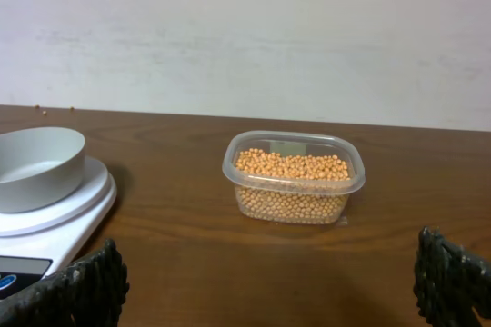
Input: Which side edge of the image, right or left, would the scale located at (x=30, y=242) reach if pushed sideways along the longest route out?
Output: right
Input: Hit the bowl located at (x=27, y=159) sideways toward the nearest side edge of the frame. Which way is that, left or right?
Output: left
